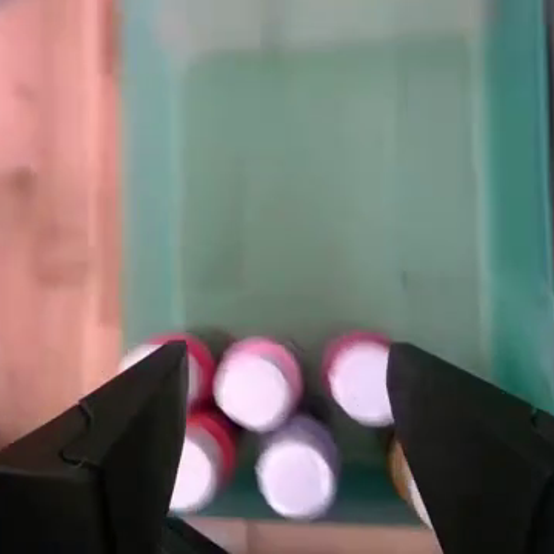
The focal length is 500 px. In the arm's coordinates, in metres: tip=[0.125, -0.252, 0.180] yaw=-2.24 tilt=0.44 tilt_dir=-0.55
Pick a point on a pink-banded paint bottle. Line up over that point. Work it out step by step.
Pink-banded paint bottle: at (206, 468)
Spot straight below the gripper: (277, 346)
Error right in the picture ≈ -0.027 m
Error up in the picture ≈ -0.045 m
Picture right, in the arm's axes = (cos(yaw), sin(yaw)) = (cos(-2.24), sin(-2.24)) = (-0.620, -0.784)
Picture up, in the arm's axes = (-sin(yaw), cos(yaw)) = (0.784, -0.620)
Move = error right · picture right + error up · picture up = -0.027 · (-0.620, -0.784) + (-0.045) · (0.784, -0.620) = (-0.019, 0.049) m
Target = tip + move = (0.125, -0.252) + (-0.019, 0.049) = (0.106, -0.203) m
Distance to move = √((-0.019)² + 0.049²) = 0.053 m
Already lined up (within 0.02 m)? 0.053 ≥ 0.02, so no
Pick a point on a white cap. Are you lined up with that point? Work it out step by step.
White cap: at (356, 371)
Spot straight below the gripper: (277, 346)
Error right in the picture ≈ 0.028 m
Error up in the picture ≈ -0.008 m
Picture right, in the arm's axes = (cos(yaw), sin(yaw)) = (cos(-2.24), sin(-2.24)) = (-0.620, -0.784)
Picture up, in the arm's axes = (-sin(yaw), cos(yaw)) = (0.784, -0.620)
Move = error right · picture right + error up · picture up = 0.028 · (-0.620, -0.784) + (-0.008) · (0.784, -0.620) = (-0.024, -0.017) m
Target = tip + move = (0.125, -0.252) + (-0.024, -0.017) = (0.101, -0.269) m
Distance to move = √((-0.024)² + (-0.017)²) = 0.029 m
Lined up (within 0.02 m)? 0.029 ≥ 0.02, so no
